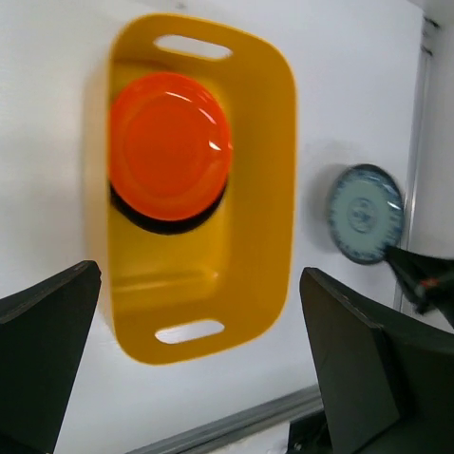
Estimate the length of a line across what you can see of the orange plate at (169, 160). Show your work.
True size ≈ 14.9 cm
Edges: (166, 219), (175, 73)
Size in pixels = sqrt((175 - 166)^2 + (219 - 73)^2) = 146 px
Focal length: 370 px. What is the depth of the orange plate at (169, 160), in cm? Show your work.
Depth = focal length * true size / size in pixels = 370 * 14.9 / 146 = 37.8 cm
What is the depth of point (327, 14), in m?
0.563
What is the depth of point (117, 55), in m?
0.368
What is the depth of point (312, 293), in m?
0.132
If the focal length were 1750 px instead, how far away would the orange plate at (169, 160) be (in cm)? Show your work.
Depth = focal length * true size / size in pixels = 1750 * 14.9 / 146 = 178.6 cm
